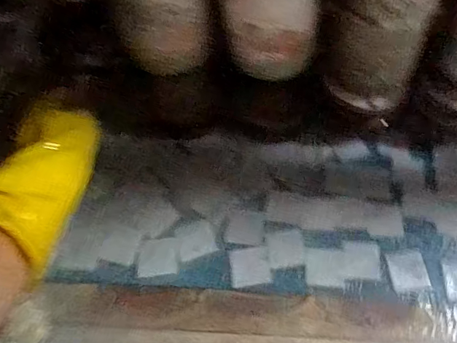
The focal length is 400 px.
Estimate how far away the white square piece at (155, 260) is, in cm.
51.4
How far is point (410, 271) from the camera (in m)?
0.51
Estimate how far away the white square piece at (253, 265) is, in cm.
51.1
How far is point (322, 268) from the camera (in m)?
0.51
